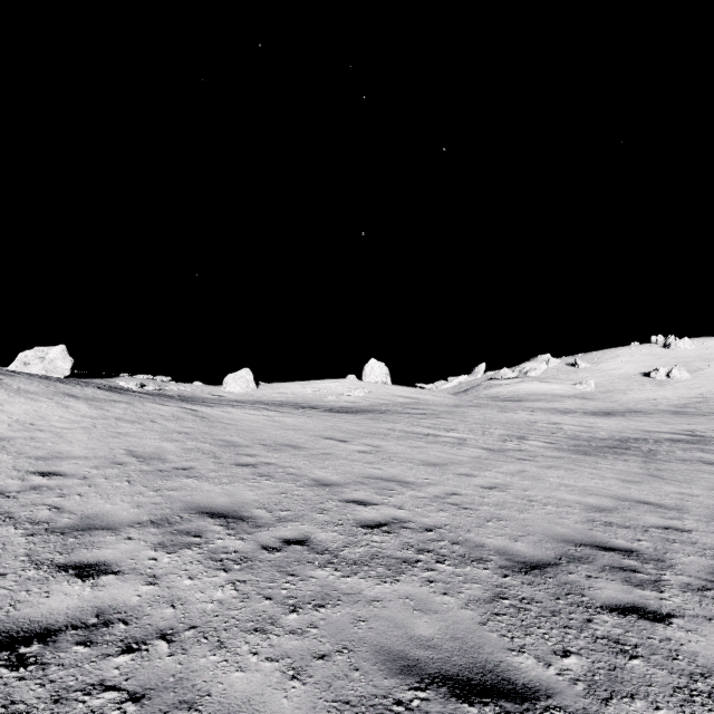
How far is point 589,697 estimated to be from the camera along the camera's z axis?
8.52 ft

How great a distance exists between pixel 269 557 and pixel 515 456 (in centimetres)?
1093

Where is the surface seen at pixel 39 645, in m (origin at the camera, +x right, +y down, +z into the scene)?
(-2.44, 2.22, 2.75)

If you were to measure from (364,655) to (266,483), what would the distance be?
4.84 metres

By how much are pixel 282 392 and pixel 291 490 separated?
2879cm

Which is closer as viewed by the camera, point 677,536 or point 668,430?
point 677,536

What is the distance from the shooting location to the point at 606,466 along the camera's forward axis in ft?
40.6

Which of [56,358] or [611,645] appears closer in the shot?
[611,645]

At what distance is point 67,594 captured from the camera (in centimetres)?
338

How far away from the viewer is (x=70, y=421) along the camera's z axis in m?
11.1

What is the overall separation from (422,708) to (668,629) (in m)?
2.86

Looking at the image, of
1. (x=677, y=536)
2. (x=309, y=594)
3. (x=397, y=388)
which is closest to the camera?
(x=309, y=594)

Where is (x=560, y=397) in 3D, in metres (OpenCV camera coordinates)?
(38.18, 7.64, 66.94)

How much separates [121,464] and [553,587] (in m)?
8.22

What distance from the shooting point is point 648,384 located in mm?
79812

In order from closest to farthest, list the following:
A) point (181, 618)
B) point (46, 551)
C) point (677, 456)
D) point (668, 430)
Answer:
point (181, 618), point (46, 551), point (677, 456), point (668, 430)

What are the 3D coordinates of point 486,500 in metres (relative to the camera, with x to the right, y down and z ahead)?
(2.76, 3.04, 7.58)

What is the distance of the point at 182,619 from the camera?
10.4ft

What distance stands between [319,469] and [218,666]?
20.4 feet

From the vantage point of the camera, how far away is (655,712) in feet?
8.22

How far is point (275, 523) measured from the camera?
5398mm

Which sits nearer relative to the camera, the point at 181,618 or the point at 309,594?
the point at 181,618

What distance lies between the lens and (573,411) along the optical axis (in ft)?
129
